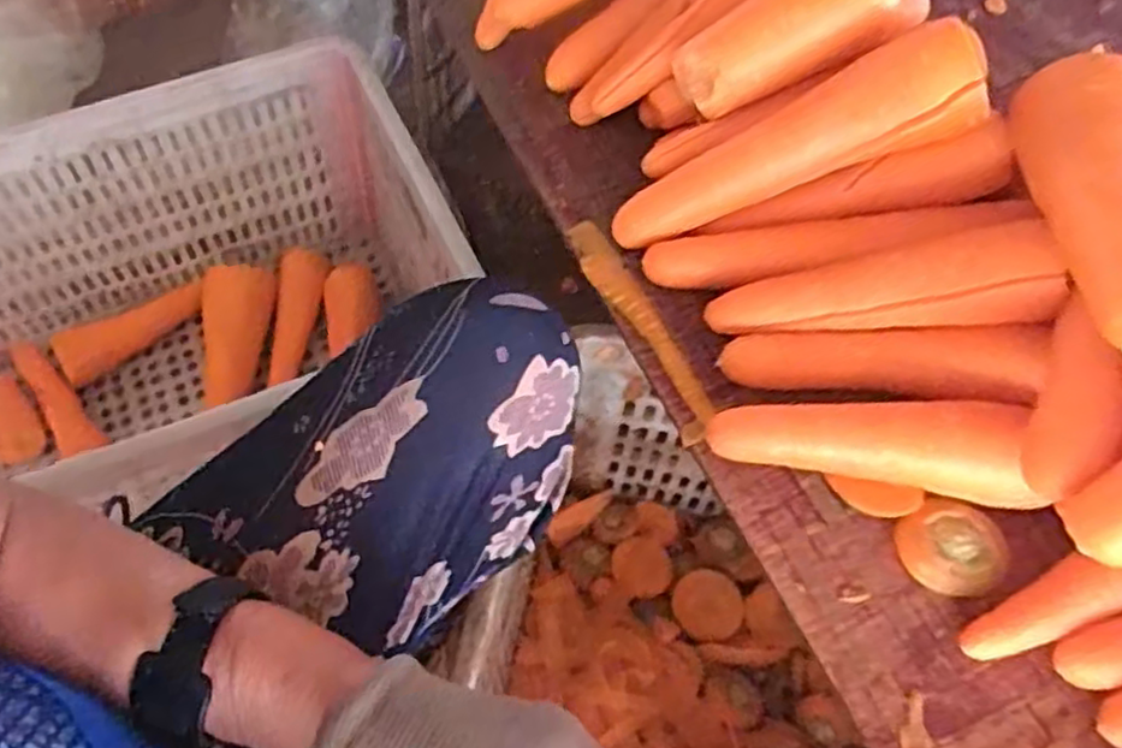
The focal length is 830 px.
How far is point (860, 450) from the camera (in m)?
0.426
